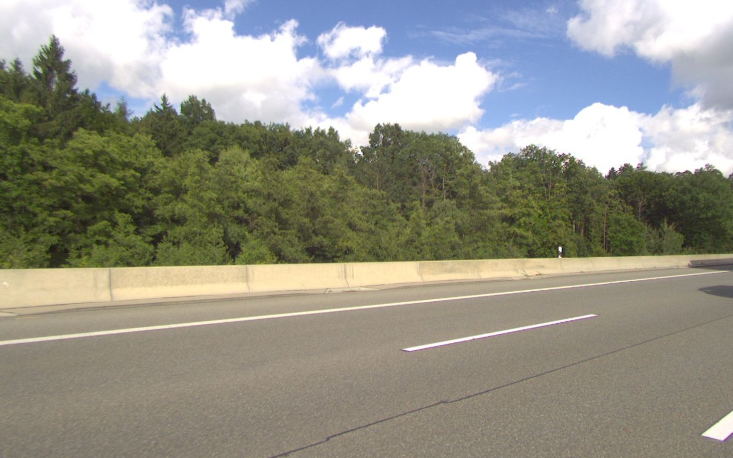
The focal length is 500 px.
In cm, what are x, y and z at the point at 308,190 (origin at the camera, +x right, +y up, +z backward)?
(-488, 311, -4216)

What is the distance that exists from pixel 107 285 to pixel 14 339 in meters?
4.28

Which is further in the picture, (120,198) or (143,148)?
(143,148)

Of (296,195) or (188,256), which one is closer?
(188,256)

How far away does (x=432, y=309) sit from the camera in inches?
438

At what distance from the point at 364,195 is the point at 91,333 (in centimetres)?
5157

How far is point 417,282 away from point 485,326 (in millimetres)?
8135

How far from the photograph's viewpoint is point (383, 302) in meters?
12.2

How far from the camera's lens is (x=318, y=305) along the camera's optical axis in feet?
37.6

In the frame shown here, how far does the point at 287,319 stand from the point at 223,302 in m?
3.08

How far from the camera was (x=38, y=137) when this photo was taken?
123 ft

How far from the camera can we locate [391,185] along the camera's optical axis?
67.0 m

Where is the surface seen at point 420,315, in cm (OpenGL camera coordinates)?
(108, -169, -1004)

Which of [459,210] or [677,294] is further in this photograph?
[459,210]

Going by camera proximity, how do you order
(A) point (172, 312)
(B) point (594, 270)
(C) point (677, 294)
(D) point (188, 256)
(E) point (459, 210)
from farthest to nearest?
(E) point (459, 210) → (D) point (188, 256) → (B) point (594, 270) → (C) point (677, 294) → (A) point (172, 312)

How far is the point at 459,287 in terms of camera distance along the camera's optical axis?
16.8 meters

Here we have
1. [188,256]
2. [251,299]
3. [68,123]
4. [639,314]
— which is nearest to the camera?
[639,314]

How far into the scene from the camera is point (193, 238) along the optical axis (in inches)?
1477

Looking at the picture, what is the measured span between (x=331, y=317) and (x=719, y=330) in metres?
6.87

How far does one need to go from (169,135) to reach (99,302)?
59.0 m

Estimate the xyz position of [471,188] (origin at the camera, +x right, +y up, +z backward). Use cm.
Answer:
(1329, 499, -6365)

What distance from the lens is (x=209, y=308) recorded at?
35.4ft

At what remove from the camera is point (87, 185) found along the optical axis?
32779 mm
